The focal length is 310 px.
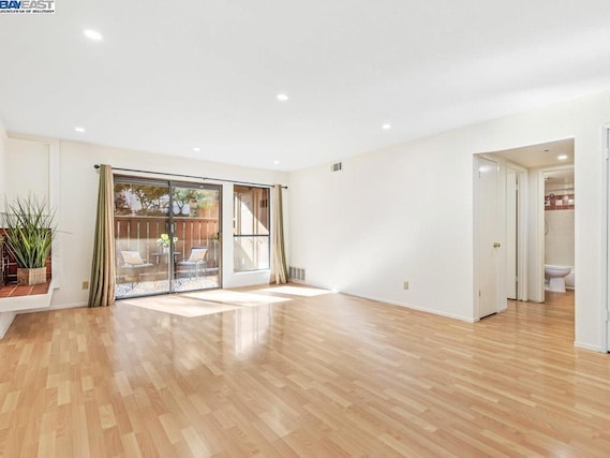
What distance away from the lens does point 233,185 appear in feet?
22.0

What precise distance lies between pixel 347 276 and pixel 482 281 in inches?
94.9

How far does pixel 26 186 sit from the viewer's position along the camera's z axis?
471cm

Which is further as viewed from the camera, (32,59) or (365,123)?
(365,123)

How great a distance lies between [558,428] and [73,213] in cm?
634

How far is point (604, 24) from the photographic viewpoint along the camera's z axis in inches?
77.4

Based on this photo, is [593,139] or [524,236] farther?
[524,236]

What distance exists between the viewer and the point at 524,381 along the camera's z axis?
239 cm

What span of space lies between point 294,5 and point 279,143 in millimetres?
3065

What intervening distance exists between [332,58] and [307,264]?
498 cm

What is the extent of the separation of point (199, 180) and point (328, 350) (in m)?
4.49

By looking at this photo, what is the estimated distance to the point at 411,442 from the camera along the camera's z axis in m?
1.72

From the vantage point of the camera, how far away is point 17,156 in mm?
4645

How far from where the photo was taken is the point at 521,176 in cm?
506

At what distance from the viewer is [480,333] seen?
3.55 m

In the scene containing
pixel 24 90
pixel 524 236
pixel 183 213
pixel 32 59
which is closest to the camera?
pixel 32 59

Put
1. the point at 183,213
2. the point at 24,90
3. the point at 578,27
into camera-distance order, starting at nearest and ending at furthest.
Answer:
the point at 578,27
the point at 24,90
the point at 183,213

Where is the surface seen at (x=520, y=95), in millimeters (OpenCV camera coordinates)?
(2239, -1379, 3088)

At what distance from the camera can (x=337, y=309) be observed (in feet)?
15.5

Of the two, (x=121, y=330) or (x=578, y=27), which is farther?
(x=121, y=330)

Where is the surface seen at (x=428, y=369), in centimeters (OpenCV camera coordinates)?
(108, 122, 263)

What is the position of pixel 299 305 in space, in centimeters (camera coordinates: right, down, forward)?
(-8, 125, 504)

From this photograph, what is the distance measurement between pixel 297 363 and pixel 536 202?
15.7ft
